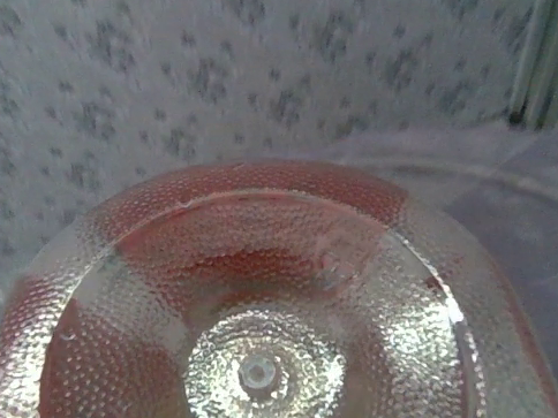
I'm trying to figure out how much farther back point [201, 93] is than point [91, 329]. Any idea?
1. 0.667 m
2. 0.353 m
3. 0.187 m
4. 0.099 m
Answer: 2
Estimate the distance from the camera to point [80, 203].
1. 1.616 m
2. 0.915 m
3. 0.519 m
4. 2.851 m
Answer: 3
What is the distance between the camera and point [496, 63]?
1. 0.712 m
2. 0.459 m
3. 0.296 m
Answer: 2
what depth is point [440, 24] at
1. 0.407 m
2. 0.607 m
3. 0.273 m
4. 0.184 m
Answer: 1
Give an estimate of the distance between point [80, 203] and point [201, 93].
1. 0.137 m
2. 0.213 m
Answer: 2
Guess how far point [27, 202] is from the lens.
1. 0.091 m
2. 0.161 m
3. 0.283 m
4. 0.500 m
Answer: 4
